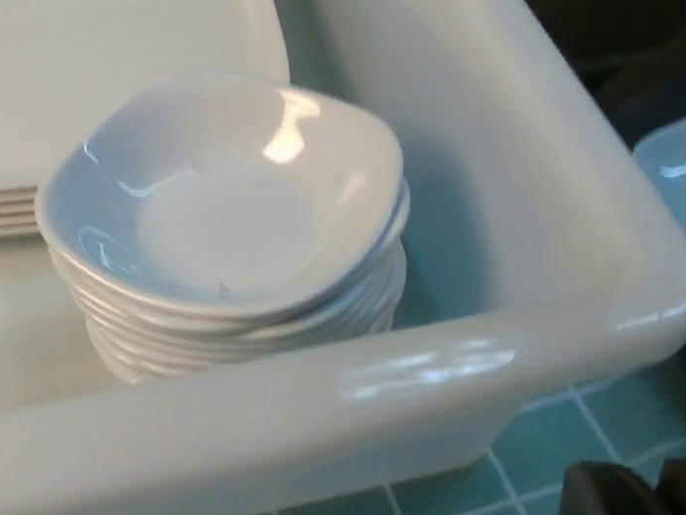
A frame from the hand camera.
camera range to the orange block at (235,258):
can't see any orange block
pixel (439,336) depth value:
25.7 centimeters
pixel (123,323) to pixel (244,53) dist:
21.4 centimeters
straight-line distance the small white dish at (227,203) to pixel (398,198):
6.9 centimeters
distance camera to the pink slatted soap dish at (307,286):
no pink slatted soap dish in this image
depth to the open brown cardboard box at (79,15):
no open brown cardboard box in this image
